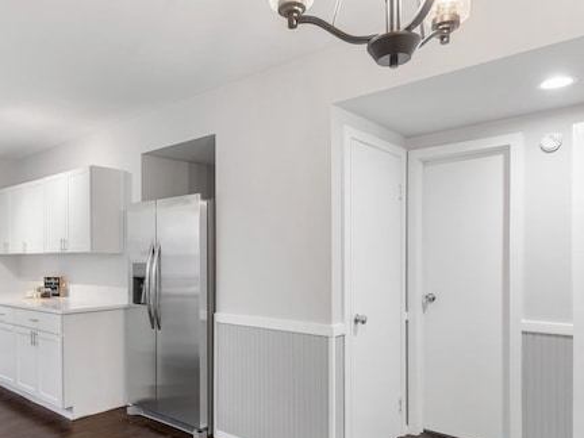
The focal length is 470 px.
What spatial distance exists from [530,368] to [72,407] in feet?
11.4

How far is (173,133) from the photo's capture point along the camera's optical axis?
394cm

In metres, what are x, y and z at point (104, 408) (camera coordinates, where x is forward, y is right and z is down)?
(3.92, -1.66, 1.68)

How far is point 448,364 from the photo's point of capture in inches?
139

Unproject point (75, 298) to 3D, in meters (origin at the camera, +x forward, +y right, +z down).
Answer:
(4.84, -2.35, 0.86)

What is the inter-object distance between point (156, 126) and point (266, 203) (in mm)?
1544

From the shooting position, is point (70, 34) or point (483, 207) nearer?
point (70, 34)

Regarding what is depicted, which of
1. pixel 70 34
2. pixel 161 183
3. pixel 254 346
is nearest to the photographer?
pixel 70 34

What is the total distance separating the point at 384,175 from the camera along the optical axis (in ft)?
11.3

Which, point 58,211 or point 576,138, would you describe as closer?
point 576,138

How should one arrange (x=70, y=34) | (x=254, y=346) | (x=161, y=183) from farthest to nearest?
(x=161, y=183), (x=254, y=346), (x=70, y=34)

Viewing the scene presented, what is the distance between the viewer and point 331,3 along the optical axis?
8.09 ft

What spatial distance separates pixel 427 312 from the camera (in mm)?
3670

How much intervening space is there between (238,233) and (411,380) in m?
1.75

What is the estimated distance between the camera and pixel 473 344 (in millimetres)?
3433

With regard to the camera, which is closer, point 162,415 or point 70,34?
point 70,34

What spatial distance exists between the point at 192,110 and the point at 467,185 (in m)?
2.18

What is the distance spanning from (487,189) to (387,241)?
2.52 ft

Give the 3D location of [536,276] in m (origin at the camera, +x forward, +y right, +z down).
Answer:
(3.17, 1.57, 0.38)

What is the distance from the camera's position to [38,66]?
10.2 feet

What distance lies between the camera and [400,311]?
11.8 feet

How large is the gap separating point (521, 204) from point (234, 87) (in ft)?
7.00

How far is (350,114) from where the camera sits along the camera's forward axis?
3124 mm
